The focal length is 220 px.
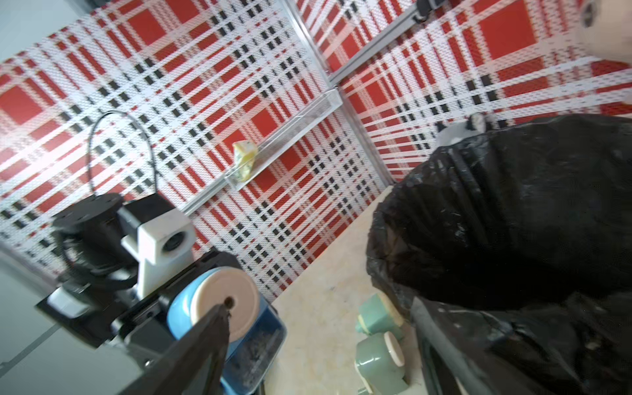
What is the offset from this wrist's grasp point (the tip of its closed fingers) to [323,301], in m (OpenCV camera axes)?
(0.015, 0.244, 0.560)

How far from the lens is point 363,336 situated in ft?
1.628

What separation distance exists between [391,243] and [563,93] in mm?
407

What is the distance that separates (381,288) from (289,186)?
662 mm

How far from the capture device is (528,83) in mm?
398

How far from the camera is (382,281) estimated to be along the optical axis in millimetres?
205

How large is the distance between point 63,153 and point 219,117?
16.14 inches

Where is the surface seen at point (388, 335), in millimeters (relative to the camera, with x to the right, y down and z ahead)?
(122, 231, 386)

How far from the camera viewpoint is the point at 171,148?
688 millimetres

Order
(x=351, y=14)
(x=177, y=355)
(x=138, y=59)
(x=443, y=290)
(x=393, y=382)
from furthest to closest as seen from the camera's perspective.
(x=138, y=59)
(x=351, y=14)
(x=393, y=382)
(x=443, y=290)
(x=177, y=355)

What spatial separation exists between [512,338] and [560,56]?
0.441m

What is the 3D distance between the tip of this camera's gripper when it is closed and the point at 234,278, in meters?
0.101

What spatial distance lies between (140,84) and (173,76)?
0.092m

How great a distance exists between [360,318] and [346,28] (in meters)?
0.698

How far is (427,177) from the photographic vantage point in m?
0.298

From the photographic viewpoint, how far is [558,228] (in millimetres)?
262

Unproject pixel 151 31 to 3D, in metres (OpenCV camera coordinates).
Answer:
(-0.483, -0.439, 0.638)

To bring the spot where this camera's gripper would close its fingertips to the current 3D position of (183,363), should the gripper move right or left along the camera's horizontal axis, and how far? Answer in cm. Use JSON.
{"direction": "left", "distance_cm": 4.3}

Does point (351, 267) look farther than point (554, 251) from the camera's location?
Yes

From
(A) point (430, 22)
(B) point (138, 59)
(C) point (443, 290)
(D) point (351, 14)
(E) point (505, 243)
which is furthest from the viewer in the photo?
(B) point (138, 59)

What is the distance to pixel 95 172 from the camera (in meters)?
0.634

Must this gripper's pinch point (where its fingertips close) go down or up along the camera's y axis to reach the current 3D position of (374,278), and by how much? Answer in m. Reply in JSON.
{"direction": "down", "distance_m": 0.028}

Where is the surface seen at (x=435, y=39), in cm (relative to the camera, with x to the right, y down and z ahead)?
(24.8, -30.4, 46.5)

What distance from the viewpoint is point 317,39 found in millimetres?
769

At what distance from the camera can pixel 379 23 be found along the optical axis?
0.536 metres

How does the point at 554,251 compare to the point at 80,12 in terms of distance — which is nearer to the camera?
the point at 554,251

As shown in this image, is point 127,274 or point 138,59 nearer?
point 127,274
